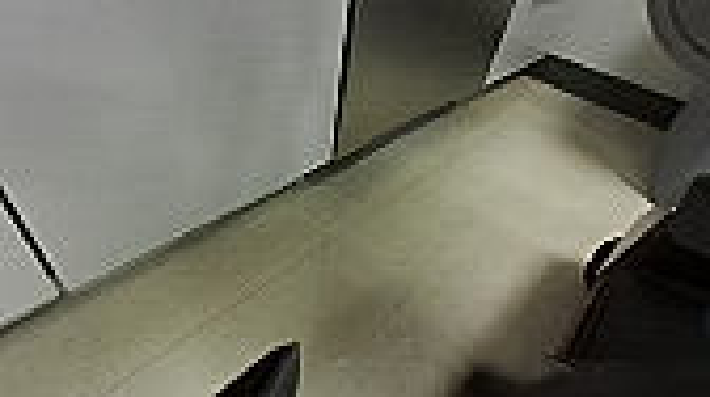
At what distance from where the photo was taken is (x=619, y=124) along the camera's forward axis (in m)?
1.327

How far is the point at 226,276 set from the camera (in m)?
0.671

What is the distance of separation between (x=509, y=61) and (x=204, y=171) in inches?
41.42

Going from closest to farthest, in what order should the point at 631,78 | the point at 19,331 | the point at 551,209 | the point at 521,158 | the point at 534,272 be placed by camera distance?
the point at 19,331 → the point at 534,272 → the point at 551,209 → the point at 521,158 → the point at 631,78

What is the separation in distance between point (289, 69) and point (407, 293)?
16.86 inches

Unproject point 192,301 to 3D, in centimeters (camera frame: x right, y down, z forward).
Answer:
(-26.6, 17.0, 62.8)

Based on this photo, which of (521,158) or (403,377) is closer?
(403,377)

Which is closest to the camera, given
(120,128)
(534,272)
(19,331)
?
(120,128)

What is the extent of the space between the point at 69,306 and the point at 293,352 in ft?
2.182

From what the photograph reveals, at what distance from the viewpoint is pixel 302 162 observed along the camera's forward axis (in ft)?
2.384

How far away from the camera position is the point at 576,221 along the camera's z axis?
904 millimetres

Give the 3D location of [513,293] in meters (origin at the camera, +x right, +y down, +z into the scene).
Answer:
(0.297, 0.178, 0.718)

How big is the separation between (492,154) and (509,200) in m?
0.201

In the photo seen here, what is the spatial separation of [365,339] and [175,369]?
283mm

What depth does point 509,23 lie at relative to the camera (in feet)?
3.491

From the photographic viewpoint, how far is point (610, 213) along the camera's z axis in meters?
0.946

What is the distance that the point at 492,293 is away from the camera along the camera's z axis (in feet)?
2.334

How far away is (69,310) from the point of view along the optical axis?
59.4cm

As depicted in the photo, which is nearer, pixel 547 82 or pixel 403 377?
pixel 403 377

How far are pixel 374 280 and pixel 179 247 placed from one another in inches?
14.24

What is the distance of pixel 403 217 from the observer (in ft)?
2.753

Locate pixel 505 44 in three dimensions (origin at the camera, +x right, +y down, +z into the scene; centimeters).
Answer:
(44.2, -45.6, 112.9)

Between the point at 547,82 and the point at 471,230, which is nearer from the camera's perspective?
the point at 471,230
